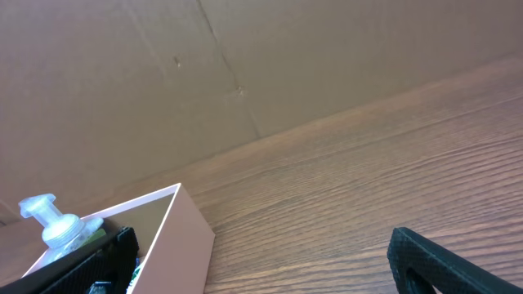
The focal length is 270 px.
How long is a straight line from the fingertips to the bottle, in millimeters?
It's 341 mm.
